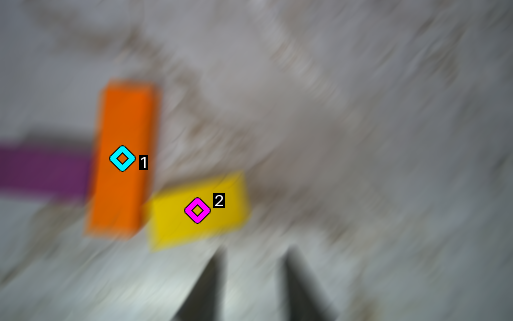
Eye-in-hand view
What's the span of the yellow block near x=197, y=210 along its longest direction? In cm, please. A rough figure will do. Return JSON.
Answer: {"result_cm": 6}
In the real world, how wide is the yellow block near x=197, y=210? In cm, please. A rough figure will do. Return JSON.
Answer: {"result_cm": 3}
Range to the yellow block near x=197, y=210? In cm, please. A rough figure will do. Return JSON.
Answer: {"result_cm": 12}
